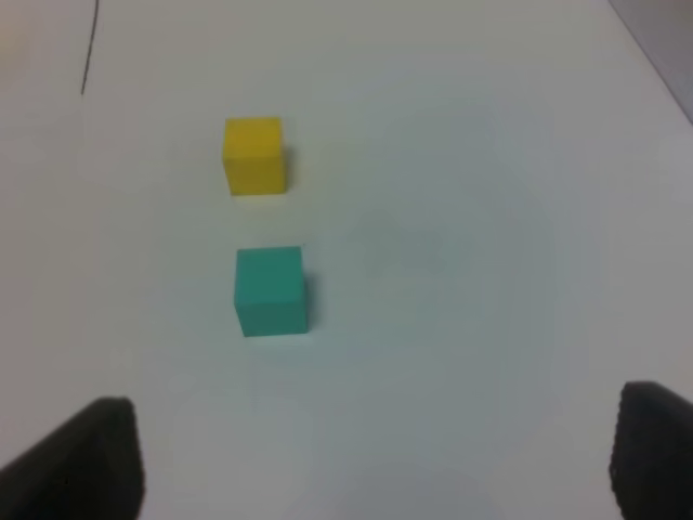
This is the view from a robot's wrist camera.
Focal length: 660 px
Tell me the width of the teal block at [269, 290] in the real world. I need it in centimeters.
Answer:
4.1 centimeters
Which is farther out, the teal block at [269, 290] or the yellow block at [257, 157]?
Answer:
the yellow block
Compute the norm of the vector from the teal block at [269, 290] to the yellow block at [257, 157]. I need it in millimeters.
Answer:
117 millimeters
